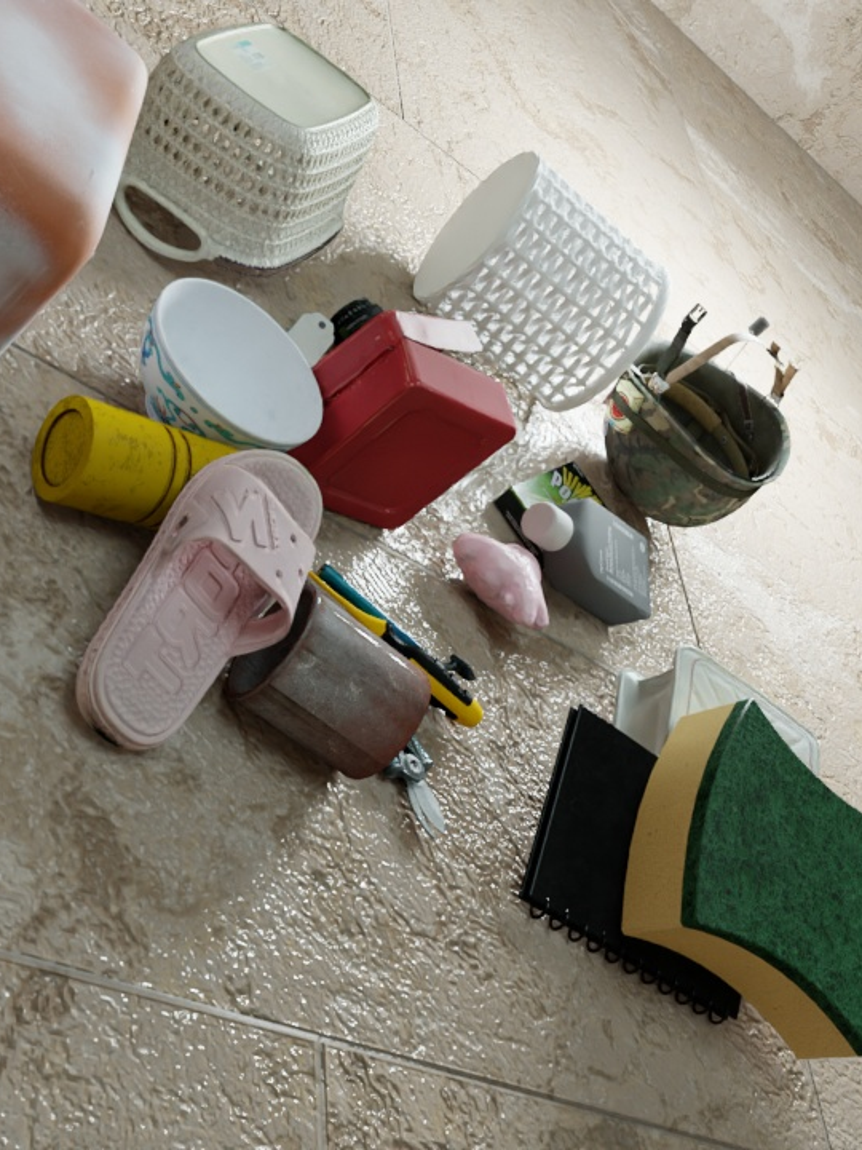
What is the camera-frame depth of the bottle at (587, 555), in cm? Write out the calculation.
Edges: (522, 514), (651, 609)
Physical size across the line of sight ≈ 14.5 cm
Size in pixels = √((651 - 522)² + (609 - 514)²) = 160 px
Focal length ≈ 1460 px
Distance = focal length · physical size / size in pixels = 1460 · 14.5 / 160 = 132.3 cm
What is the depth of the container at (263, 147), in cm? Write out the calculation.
Edges: (129, 147), (371, 145)
Physical size across the line of sight ≈ 20.3 cm
Size in pixels = √((371 - 129)² + (147 - 145)²) = 242 px
Distance = focal length · physical size / size in pixels = 1460 · 20.3 / 242 = 122.5 cm
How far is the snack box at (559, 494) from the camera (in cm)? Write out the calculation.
Edges: (498, 514), (588, 479)
Physical size across the line of sight ≈ 9.2 cm
Size in pixels = √((588 - 498)² + (514 - 479)²) = 97 px
Distance = focal length · physical size / size in pixels = 1460 · 9.2 / 97 = 138.5 cm
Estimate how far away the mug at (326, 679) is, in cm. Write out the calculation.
Edges: (238, 656), (381, 773)
Physical size across the line of sight ≈ 12.2 cm
Size in pixels = √((381 - 238)² + (773 - 656)²) = 185 px
Distance = focal length · physical size / size in pixels = 1460 · 12.2 / 185 = 96.3 cm
